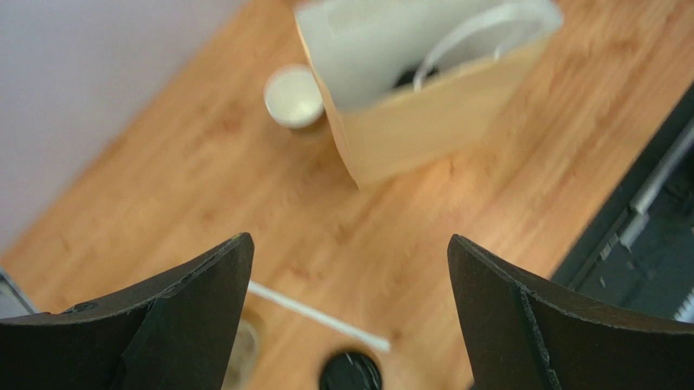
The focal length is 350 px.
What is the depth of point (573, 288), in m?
0.501
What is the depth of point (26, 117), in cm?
49.4
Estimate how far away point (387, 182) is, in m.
0.560
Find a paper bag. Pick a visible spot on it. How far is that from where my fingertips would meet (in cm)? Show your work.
Where the fingertips would meet: pixel (350, 243), depth ≈ 14.9 cm
Paper bag: pixel (398, 126), depth ≈ 35.9 cm
Forward = object depth − fingertip depth = 35.9 − 14.9 = 21.0 cm
Right of the fingertips ≈ 4.9 cm
Down from the fingertips ≈ -9.2 cm
Distance = √(forward² + right² + down²) = √(21.0² + 4.9² + (-9.2)²) = 23.4 cm
